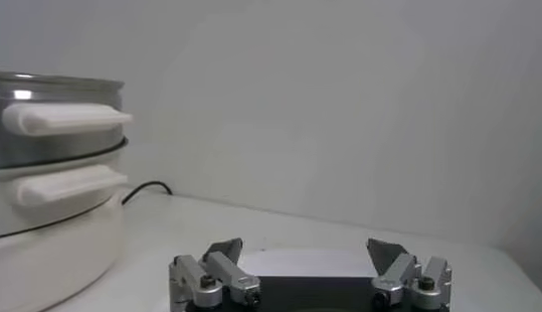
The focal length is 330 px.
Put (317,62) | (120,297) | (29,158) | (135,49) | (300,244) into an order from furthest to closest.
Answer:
(135,49)
(317,62)
(300,244)
(120,297)
(29,158)

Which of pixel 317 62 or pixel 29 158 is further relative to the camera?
pixel 317 62

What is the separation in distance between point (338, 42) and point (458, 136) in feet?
0.79

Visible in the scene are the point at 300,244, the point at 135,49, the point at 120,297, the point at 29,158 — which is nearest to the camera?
the point at 29,158

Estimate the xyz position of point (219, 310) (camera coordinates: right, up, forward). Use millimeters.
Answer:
(-22, -66, 139)

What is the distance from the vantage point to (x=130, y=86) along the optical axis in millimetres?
675

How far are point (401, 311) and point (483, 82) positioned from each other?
46.1cm

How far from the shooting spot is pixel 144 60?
0.66 metres

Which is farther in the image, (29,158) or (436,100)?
(436,100)

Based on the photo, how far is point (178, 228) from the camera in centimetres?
53.0

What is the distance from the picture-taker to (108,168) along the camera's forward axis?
0.34m

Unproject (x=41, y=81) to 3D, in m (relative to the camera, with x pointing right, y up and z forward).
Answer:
(-0.189, 0.062, 0.284)

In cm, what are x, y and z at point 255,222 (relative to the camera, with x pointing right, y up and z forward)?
(-2.5, -11.6, 56.7)

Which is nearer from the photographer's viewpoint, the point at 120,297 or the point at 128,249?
the point at 120,297

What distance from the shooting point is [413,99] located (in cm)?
51.0

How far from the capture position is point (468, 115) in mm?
489

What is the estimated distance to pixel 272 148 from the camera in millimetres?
601

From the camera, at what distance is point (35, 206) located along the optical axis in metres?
0.29

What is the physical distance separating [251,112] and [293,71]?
10.3 cm

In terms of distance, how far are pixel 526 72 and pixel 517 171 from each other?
0.15 m

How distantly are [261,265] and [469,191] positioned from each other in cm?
35.8

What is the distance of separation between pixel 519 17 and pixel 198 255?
21.88 inches

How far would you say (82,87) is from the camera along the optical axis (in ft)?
1.04
